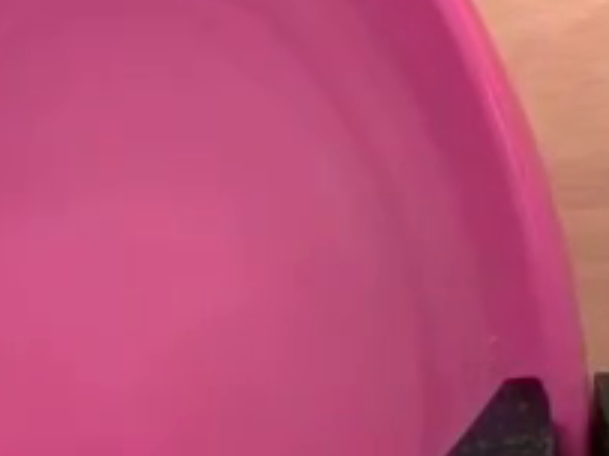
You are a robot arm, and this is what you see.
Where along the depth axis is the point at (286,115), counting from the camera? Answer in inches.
~6.0 in.

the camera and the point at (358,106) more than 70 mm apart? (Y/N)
Y.

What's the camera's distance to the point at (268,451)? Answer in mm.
~158 mm.

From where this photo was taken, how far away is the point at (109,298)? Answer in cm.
~18.1 cm.

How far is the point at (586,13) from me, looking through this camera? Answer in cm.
~16.5 cm.

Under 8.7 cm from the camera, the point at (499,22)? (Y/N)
N.

